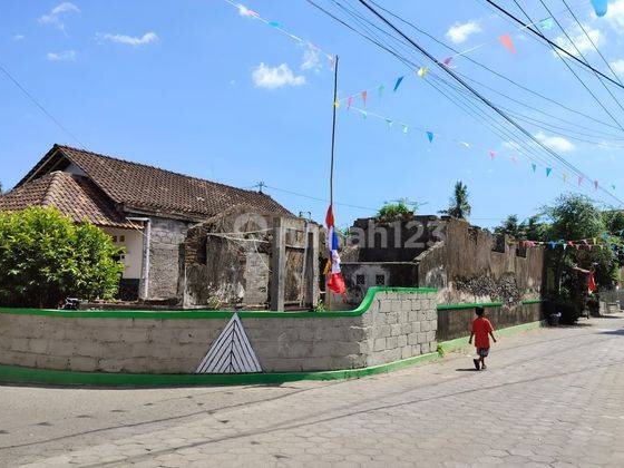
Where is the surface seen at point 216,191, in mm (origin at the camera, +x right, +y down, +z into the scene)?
(-4367, -1974, 25585)

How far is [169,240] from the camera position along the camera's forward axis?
1986 centimetres

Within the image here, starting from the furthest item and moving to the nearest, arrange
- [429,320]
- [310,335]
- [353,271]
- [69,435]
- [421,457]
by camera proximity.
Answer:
[353,271] > [429,320] > [310,335] > [69,435] > [421,457]

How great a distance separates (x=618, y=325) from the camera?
27.1m

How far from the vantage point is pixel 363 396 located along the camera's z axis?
28.4 feet

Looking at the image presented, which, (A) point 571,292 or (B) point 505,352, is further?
(A) point 571,292

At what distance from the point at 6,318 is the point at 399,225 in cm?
1072

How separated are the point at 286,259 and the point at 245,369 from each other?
5302 mm

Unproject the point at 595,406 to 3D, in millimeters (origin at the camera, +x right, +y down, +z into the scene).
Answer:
(4263, 2589, 8066)

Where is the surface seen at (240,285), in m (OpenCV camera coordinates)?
(-1.92, 1.39, 14.89)

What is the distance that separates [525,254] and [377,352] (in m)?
15.7

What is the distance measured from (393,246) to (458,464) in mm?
11964

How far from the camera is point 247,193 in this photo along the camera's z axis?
28.3 metres

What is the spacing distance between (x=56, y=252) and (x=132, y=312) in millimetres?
2004

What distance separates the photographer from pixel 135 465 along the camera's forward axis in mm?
5180

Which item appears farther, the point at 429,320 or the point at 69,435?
the point at 429,320

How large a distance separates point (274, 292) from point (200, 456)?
6.08m

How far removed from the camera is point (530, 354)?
574 inches

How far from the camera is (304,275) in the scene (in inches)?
530

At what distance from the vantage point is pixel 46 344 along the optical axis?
9.79 m

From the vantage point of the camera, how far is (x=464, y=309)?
16180 mm

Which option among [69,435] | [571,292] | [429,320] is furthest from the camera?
[571,292]

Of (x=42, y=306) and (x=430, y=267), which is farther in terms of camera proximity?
(x=430, y=267)
